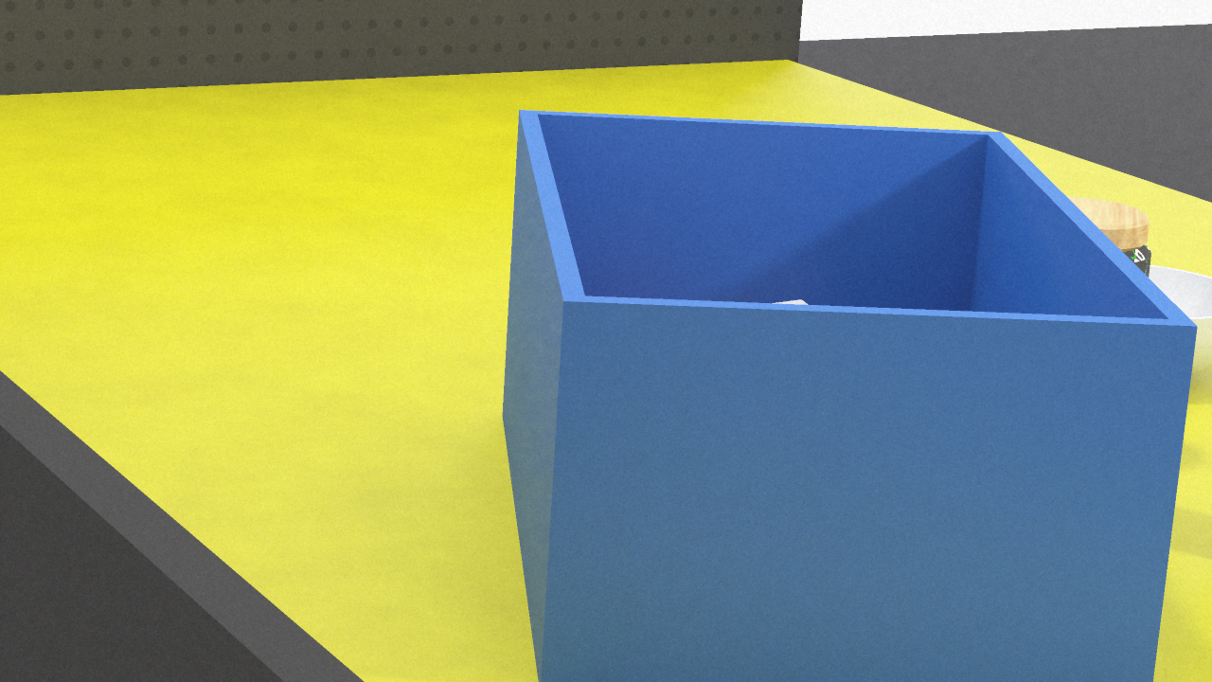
How far away from the viewer does pixel x=703, y=385 sit (metres)?
I'd say 1.14 m.

I'd like the distance from the camera to pixel x=539, y=662. Measure in metres.
Pixel x=539, y=662 sits about 1.19 m away.

Which is closest to the camera between pixel x=214, y=8 and pixel x=520, y=292?
Closer: pixel x=520, y=292

does the camera sit more than 2 m from pixel x=693, y=210
Return a boolean.
false

I want to know how far pixel x=679, y=290 is from the camera. Measure in metres.
Roughly 1.52 m.

Measure the straight-line distance from pixel x=539, y=662 to pixel x=703, y=385. Measure in metres.
About 0.14 m apart.

Please tell me the depth of pixel x=362, y=320 as seen from the camera. Measure in metres.
The camera is 1.70 m from pixel x=362, y=320.

How far is pixel x=520, y=292 located from pixel x=679, y=290 (metres)?
They're about 0.13 m apart.

